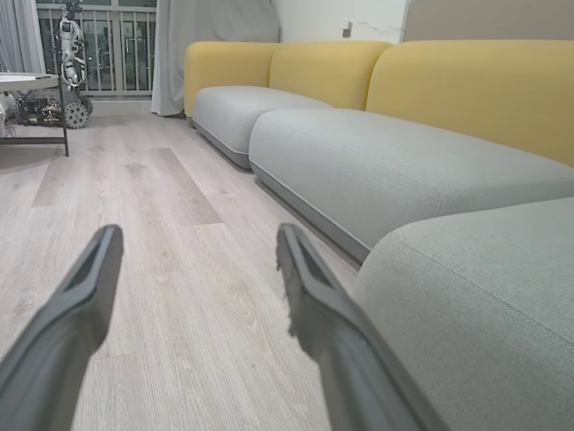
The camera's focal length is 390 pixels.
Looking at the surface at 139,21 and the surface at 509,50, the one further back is the surface at 139,21.
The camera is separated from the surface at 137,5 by 3.38 m.
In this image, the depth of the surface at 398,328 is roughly 0.65 m.
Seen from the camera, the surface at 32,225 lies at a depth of 1.28 m.
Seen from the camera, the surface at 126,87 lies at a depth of 3.57 m.
